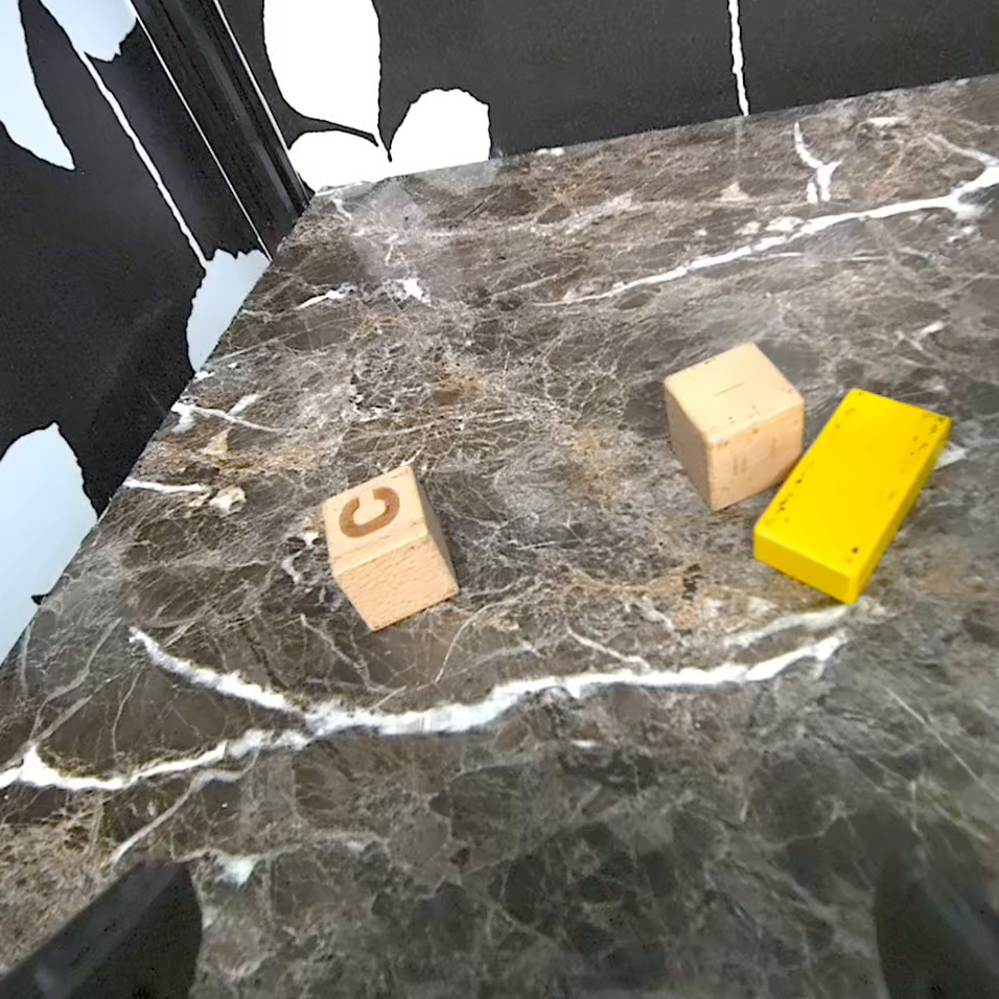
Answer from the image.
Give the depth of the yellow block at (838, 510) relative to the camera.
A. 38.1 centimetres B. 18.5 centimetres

B. 18.5 centimetres

